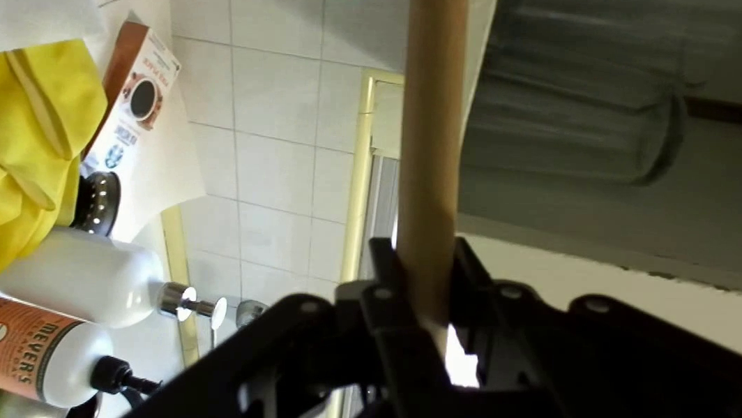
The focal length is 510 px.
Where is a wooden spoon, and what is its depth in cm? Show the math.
Pixel: (434, 118)
Opposite edges: (400, 159), (458, 163)
Size in the image = √((458 - 400)² + (163 - 159)²) = 58 px
Real size ≈ 1.8 cm
Distance = focal length · real size / size in the image = 510 · 1.8 / 58 = 15.8 cm
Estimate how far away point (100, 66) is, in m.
0.528
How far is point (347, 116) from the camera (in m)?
0.614
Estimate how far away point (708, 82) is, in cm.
49.2
